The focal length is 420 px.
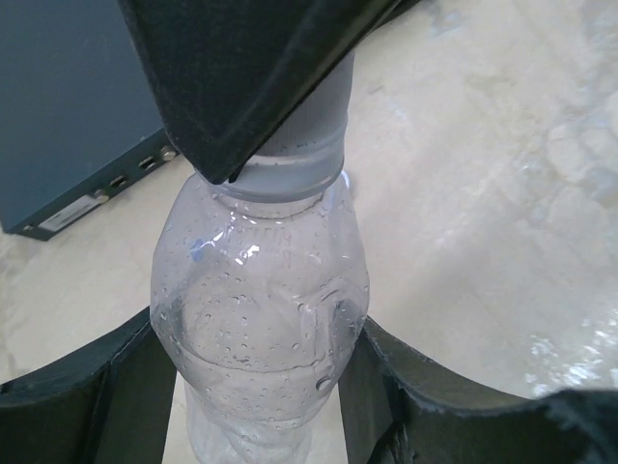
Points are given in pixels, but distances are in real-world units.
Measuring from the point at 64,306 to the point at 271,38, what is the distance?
370 millimetres

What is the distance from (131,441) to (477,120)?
30.8cm

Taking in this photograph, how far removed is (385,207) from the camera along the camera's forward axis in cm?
31.4

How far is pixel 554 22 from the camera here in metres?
0.323

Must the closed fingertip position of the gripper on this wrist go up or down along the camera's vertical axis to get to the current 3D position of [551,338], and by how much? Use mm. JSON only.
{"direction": "down", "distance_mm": 43}

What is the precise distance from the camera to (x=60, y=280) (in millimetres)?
350

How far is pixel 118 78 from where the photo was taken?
0.335 meters

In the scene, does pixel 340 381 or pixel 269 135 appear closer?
pixel 269 135

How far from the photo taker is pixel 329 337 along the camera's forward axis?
100mm

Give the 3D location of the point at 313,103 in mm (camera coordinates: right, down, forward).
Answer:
(1, -21, 69)

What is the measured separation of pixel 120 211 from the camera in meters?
0.355

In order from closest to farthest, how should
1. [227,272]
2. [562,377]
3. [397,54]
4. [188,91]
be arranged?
1. [188,91]
2. [227,272]
3. [562,377]
4. [397,54]

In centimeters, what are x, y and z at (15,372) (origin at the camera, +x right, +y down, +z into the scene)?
(-25.1, 12.1, 33.7)

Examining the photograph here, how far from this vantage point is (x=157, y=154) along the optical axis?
33.8 cm

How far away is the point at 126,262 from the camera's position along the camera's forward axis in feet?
1.123

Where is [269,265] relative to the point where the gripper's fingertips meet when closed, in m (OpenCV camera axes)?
(0.009, -0.018, -0.060)

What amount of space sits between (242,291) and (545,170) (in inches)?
11.07

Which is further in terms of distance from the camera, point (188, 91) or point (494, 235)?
point (494, 235)

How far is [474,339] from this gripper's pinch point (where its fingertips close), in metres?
0.191

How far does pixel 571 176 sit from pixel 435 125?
97 mm

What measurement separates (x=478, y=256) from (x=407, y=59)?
16.5cm

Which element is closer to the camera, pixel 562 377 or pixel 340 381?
pixel 340 381

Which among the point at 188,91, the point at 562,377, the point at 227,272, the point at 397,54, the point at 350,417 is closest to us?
the point at 188,91

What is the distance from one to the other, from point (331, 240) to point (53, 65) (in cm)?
37.9

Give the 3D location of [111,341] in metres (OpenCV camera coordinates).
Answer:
(-0.046, 0.026, 0.095)

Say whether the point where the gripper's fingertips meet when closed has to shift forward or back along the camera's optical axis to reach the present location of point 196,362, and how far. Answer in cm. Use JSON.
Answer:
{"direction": "back", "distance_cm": 4.6}

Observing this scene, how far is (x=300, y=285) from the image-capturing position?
9.1cm
